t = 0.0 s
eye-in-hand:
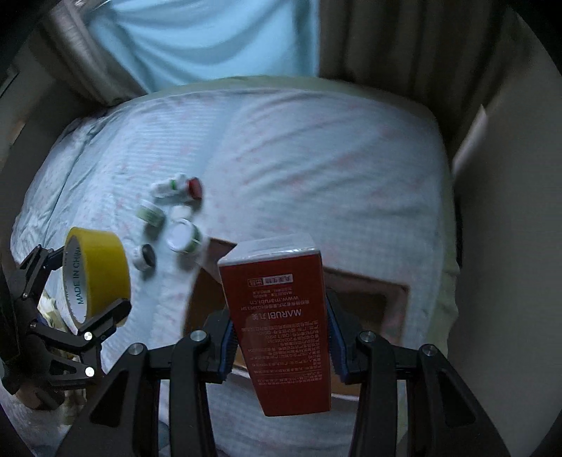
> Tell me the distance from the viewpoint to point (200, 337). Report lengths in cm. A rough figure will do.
7
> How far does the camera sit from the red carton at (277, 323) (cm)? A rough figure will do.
8
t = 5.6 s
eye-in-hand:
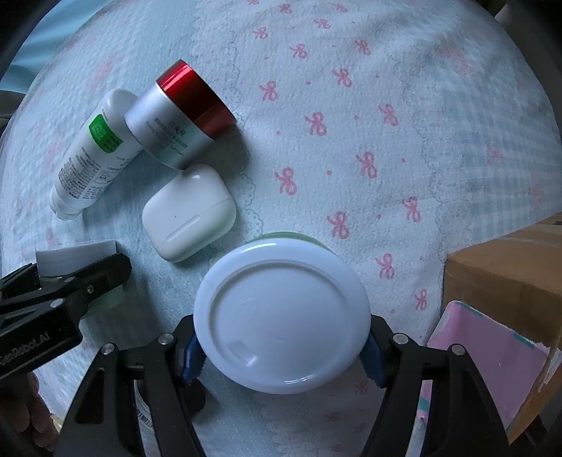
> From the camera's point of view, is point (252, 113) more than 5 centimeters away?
Yes
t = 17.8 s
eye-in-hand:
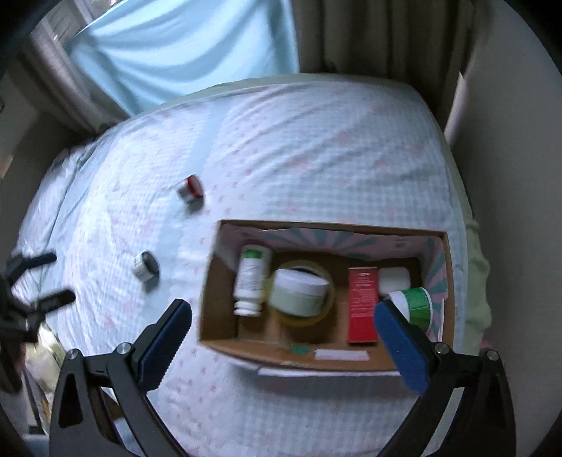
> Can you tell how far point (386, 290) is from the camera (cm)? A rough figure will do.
27
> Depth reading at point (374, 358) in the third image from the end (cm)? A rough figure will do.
6
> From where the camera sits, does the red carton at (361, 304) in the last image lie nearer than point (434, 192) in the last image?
Yes
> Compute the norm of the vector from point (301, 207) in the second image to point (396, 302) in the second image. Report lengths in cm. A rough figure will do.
10
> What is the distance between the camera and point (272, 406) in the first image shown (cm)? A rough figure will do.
9
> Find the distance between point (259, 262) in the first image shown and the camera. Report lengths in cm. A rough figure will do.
8
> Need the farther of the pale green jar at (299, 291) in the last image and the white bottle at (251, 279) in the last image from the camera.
white bottle
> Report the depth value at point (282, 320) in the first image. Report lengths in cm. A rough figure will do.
8
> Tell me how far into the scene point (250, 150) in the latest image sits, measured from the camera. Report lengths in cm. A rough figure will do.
43
